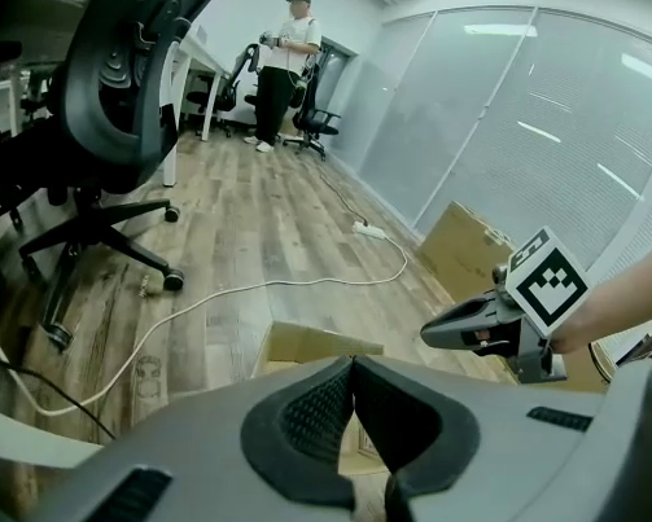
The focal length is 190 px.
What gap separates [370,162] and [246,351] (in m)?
2.292

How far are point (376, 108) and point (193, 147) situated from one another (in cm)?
205.7

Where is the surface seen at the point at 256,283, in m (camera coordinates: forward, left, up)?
(0.679, 0.248, -0.077)

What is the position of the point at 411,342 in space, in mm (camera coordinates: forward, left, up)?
(698, -336, -328)

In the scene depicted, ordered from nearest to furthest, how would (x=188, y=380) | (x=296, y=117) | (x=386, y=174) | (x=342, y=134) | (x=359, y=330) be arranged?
(x=188, y=380), (x=359, y=330), (x=386, y=174), (x=296, y=117), (x=342, y=134)

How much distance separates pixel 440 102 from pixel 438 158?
0.560 metres

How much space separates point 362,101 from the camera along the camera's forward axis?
223.6 centimetres

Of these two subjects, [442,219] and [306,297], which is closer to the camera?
[306,297]

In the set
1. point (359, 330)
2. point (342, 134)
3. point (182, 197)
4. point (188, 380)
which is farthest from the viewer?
point (342, 134)

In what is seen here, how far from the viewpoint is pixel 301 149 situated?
259.7cm

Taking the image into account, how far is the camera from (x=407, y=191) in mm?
1683

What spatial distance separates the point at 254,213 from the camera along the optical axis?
3.292ft

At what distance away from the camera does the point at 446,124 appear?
4.139 ft

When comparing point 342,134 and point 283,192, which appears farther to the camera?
point 342,134

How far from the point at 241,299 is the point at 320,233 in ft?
1.939

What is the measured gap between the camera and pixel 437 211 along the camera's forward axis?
142.1cm

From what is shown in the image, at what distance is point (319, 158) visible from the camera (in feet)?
8.354

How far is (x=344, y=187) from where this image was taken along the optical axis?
1.904 meters

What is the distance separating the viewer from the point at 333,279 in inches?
32.77

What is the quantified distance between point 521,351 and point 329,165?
2.699 m

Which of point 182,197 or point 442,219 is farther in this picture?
point 442,219

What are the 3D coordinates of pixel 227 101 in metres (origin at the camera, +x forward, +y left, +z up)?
(1.695, 1.106, 1.715)

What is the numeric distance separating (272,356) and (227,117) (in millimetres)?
3282
